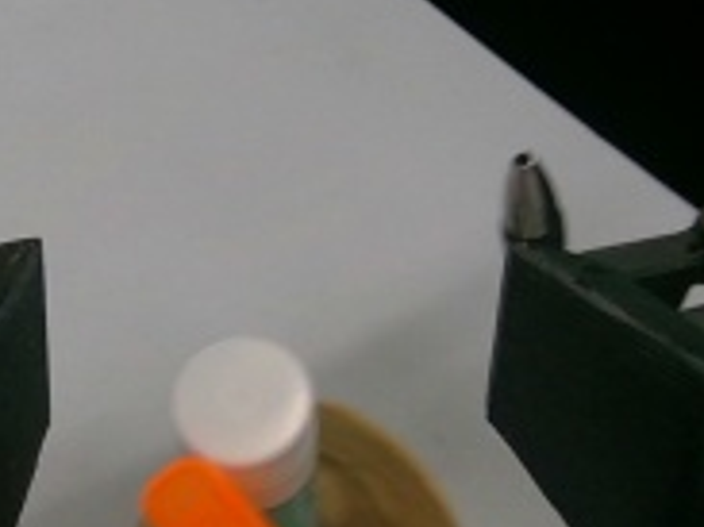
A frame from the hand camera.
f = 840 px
Report the depth value at the spot at pixel (301, 494). (Unit: centimetres) Round it.
=> 15 centimetres.
Report the depth value at the cup at pixel (402, 509). (Unit: centimetres) Round it.
=> 21 centimetres.
Report the depth value at the spot at pixel (625, 317). (Unit: centimetres) Round it.
=> 9 centimetres.
Report the depth value at the spot at pixel (590, 451). (Unit: centimetres) Round it.
=> 9 centimetres.
Report the depth value at the spot at pixel (448, 259). (Unit: centimetres) Round it.
=> 41 centimetres.
Report the depth value at the spot at pixel (221, 409). (Unit: centimetres) Round it.
=> 14 centimetres.
Give the depth of the spot at pixel (428, 240) relative to the camera. (Unit: centimetres) Round it.
=> 41 centimetres.
